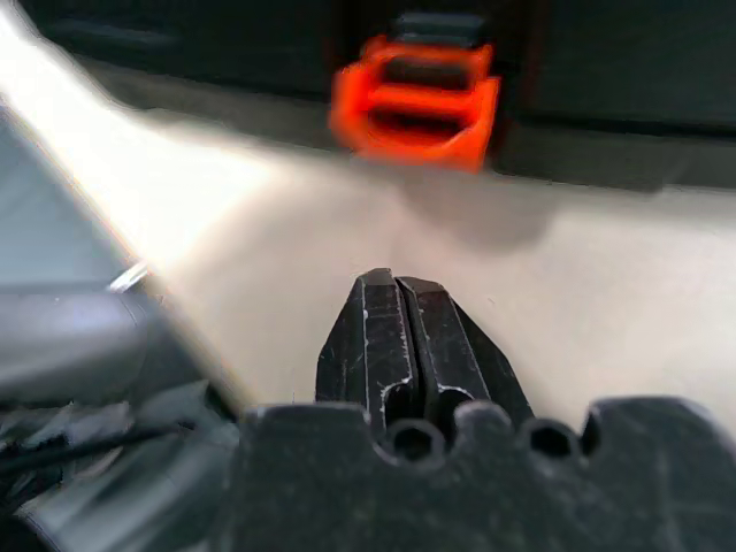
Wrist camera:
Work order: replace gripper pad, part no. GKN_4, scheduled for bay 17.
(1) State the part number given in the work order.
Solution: The part number is GKN_4.
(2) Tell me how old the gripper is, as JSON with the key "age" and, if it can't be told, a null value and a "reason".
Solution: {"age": null, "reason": "The photo doesn't show how old the gripper is."}
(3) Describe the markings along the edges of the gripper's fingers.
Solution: Pale scratches and worn edges
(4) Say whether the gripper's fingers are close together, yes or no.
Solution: Yes, they are.
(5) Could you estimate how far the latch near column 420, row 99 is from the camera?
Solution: about 3.1 inches
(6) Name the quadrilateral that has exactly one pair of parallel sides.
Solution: A trapezoid (trapezium in British English)
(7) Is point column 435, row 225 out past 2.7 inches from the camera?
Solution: yes
